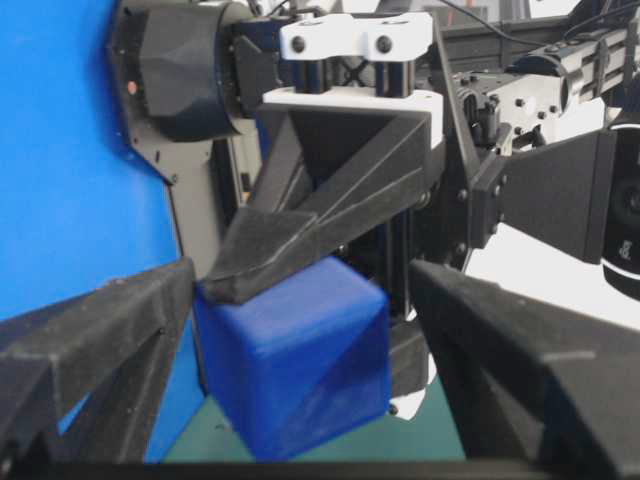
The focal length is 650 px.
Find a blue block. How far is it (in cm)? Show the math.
Position in the image: (296, 357)
Edges: (280, 283), (324, 441)
Size in the image = sqrt((324 - 280)^2 + (441 - 283)^2) = 164 px
Real size: about 4.1 cm
Distance = focal length * real size / size in the image = 650 * 4.1 / 164 = 16.2 cm
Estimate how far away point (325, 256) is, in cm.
17.9
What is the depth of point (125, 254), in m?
0.591
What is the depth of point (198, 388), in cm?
73.3
